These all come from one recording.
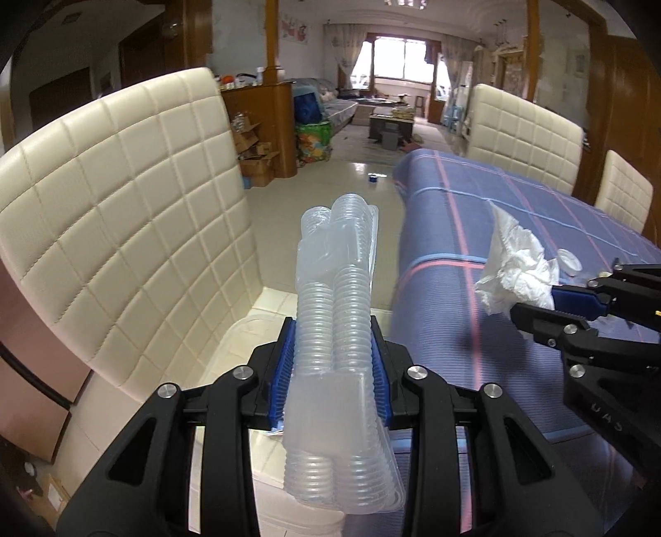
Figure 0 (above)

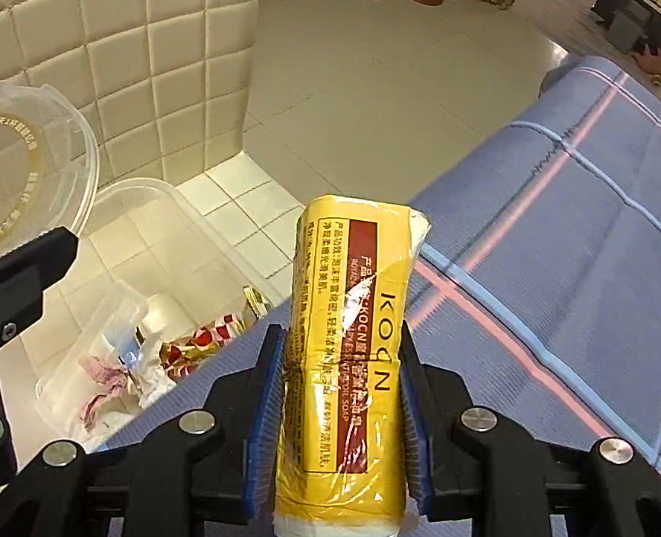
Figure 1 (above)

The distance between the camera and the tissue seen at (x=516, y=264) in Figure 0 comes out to 12 centimetres.
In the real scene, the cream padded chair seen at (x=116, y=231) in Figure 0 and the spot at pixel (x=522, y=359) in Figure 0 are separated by 42 centimetres, point to point.
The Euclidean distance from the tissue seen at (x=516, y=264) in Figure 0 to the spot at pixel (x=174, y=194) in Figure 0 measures 39 centimetres.
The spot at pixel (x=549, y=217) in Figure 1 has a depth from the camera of 25 centimetres.
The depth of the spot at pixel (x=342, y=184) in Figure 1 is 128 centimetres.
